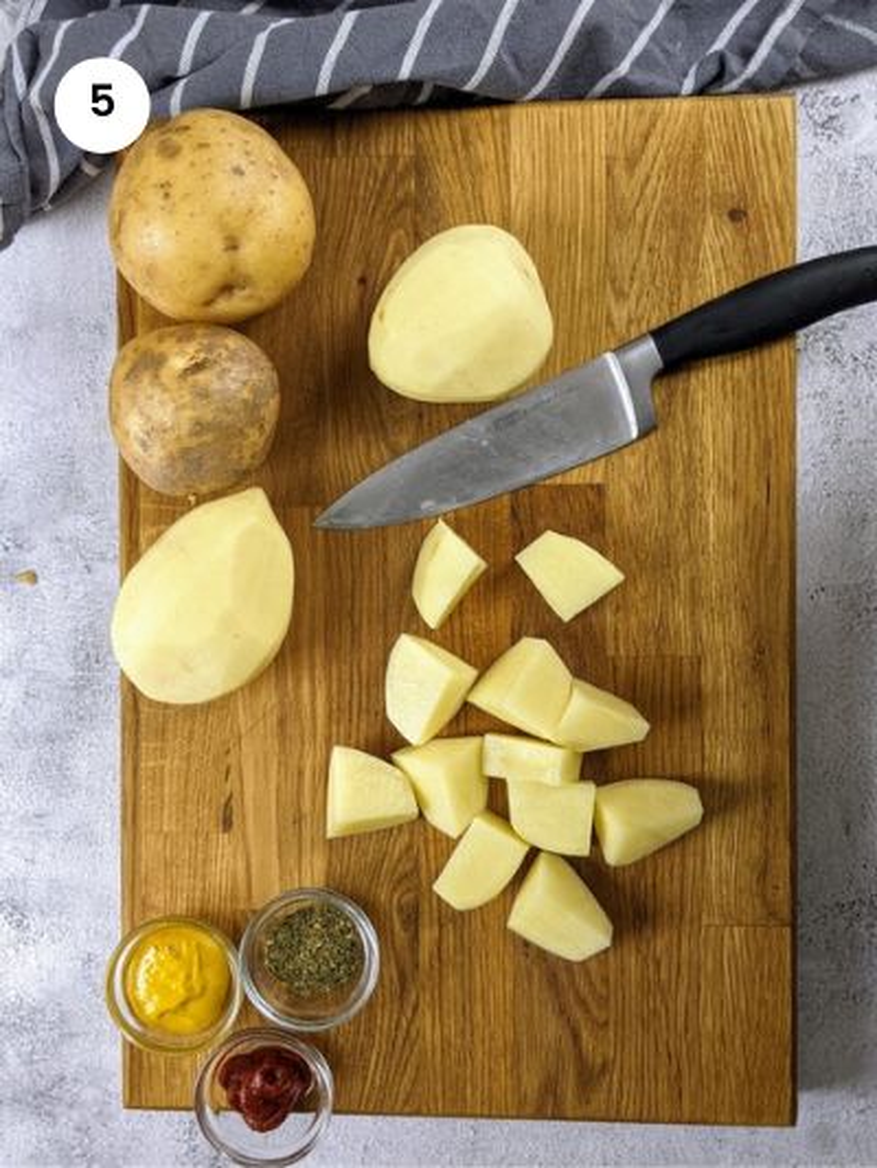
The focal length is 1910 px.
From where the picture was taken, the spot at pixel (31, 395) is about 95.2 cm away.
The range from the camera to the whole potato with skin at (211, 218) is 76.5 cm.
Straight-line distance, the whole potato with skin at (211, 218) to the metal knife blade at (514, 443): 15.9 cm.
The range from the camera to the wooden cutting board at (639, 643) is 84.9 cm.
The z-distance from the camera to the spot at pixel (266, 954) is 84.4 cm.
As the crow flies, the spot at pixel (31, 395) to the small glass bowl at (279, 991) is 32.3 cm.
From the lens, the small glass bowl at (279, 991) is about 84.4 cm away.
